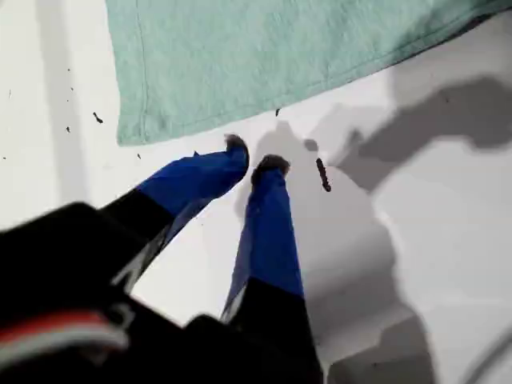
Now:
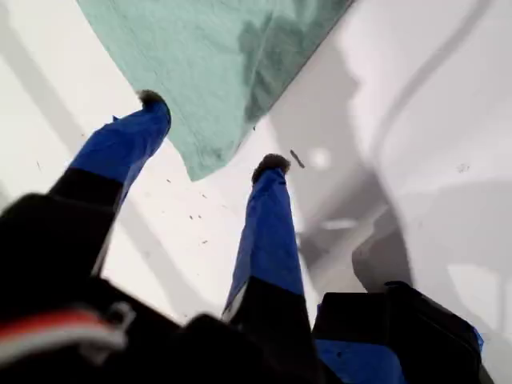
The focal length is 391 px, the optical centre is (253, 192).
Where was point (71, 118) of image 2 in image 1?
[63, 56]
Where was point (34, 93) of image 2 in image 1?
[34, 13]
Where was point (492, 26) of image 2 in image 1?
out of view
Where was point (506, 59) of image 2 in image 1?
out of view
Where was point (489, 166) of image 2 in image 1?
out of view
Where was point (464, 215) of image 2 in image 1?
out of view
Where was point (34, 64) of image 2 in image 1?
out of view
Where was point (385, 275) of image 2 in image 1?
out of view
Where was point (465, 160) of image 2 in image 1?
out of view
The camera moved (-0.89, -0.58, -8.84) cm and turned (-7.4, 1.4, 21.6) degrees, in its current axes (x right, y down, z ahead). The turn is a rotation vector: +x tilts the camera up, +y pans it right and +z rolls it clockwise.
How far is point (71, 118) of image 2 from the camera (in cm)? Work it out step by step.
Same point in image 1: (63, 56)
Lens distortion: small
With the camera's turn undone = (63, 56) rotated by (7.4, -1.4, -21.6) degrees = (-6, 83)
Shift in x = -6 - 71 = -77 px
Pixels from centre = -6 - 253 = -259 px
Depth = (focal length * move right - pixels from centre * move ahead) / shift = (391 * (-0.89) - (-259) * (-8.84)) / (-77) = (-347.99 - 2289.56) / (-77) = -2637.55 / (-77) = 34.3 cm
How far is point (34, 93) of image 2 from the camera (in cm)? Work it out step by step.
Same point in image 1: (34, 13)
Lens distortion: small
With the camera's turn undone = (34, 13) rotated by (7.4, -1.4, -21.6) degrees = (-56, 51)
Shift in x = -56 - 34 = -90 px
Pixels from centre = -56 - 253 = -309 px
Depth = (focal length * move right - pixels from centre * move ahead) / shift = (391 * (-0.89) - (-309) * (-8.84)) / (-90) = (-347.99 - 2731.56) / (-90) = -3079.55 / (-90) = 34.2 cm
